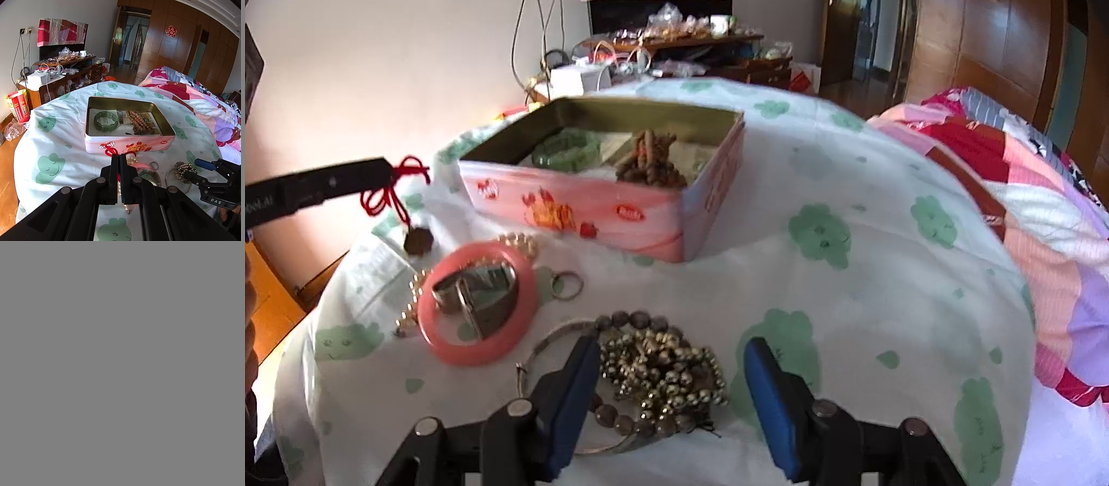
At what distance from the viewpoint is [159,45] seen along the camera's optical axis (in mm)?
2320

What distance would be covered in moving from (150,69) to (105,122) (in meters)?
2.98

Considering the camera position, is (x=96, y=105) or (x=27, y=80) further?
(x=27, y=80)

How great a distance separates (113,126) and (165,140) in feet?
0.39

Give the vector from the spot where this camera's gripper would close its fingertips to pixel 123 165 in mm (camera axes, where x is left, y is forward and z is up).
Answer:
(-7, -33, 3)

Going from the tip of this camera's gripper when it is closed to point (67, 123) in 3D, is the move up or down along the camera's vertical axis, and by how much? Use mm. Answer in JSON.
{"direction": "up", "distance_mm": 36}

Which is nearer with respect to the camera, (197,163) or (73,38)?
(197,163)

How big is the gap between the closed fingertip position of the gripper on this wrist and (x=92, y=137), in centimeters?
7.2

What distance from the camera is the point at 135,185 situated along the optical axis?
7.1cm

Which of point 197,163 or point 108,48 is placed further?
point 108,48

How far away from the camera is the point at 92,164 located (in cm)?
18.7

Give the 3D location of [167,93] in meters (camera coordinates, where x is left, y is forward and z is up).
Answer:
(-0.292, 0.649, 0.170)

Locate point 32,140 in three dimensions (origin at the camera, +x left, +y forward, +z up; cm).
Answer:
(17.7, 17.5, -3.7)

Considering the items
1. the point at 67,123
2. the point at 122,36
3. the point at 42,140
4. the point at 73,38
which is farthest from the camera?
the point at 122,36

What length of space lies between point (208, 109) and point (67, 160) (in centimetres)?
84.4

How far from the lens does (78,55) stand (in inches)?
48.74

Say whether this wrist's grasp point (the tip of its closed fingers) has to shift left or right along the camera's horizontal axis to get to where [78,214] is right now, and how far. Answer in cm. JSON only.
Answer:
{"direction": "left", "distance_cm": 1.8}

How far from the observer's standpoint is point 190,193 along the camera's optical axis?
0.536 feet

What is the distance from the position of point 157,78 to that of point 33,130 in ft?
3.70

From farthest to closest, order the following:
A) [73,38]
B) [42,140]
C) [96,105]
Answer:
[73,38], [96,105], [42,140]

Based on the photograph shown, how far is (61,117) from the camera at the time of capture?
259mm

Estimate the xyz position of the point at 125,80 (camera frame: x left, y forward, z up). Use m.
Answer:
(-0.123, 2.660, 0.984)

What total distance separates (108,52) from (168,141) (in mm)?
3168

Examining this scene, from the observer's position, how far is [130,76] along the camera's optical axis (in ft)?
10.23

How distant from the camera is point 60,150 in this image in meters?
0.18

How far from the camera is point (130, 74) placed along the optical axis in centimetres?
326.8

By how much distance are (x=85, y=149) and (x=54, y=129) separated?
8.5 cm
